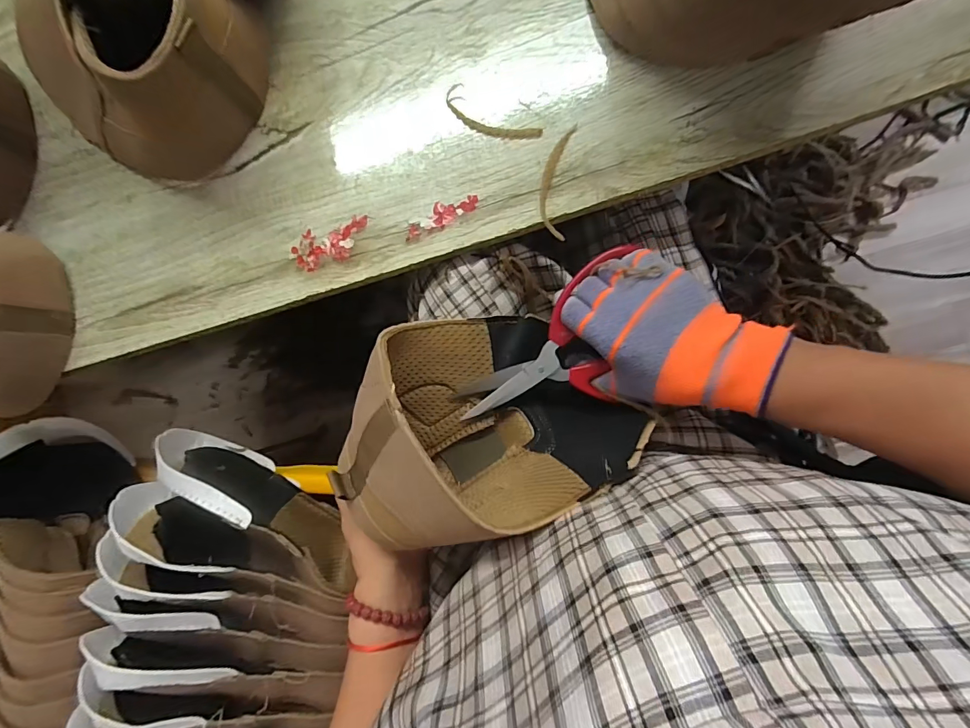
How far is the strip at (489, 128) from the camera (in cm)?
35.3
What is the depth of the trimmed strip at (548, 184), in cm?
34.8
